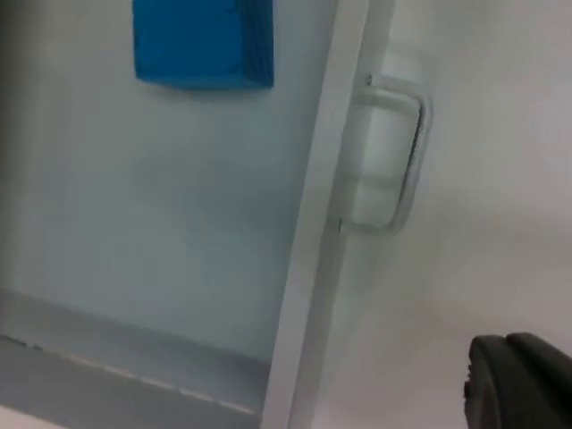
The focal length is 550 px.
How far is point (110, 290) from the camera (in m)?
0.338
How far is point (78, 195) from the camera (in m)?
0.336
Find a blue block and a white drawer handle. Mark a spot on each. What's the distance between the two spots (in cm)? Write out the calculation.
Blue block: pixel (204, 43), depth ≈ 24.2 cm
White drawer handle: pixel (416, 159), depth ≈ 26.3 cm
Offset across the image ≈ 10.9 cm
Depth offset = 26.3 - 24.2 = 2.1 cm
Straight-line distance = √(offset across the image² + depth offset²) = √(10.9² + 2.1²) = 11.1 cm
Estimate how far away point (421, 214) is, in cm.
26.7
